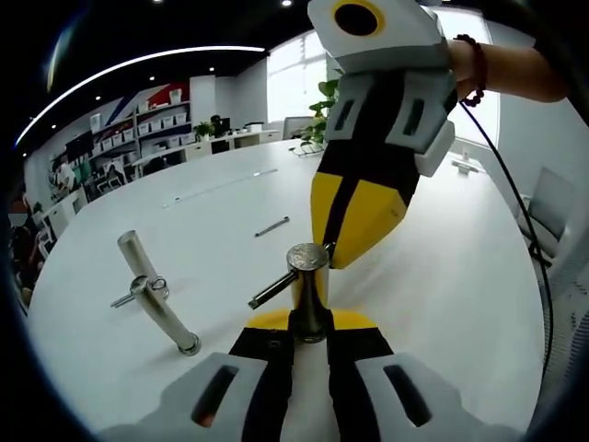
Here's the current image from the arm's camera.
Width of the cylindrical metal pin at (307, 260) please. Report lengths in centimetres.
1.7cm
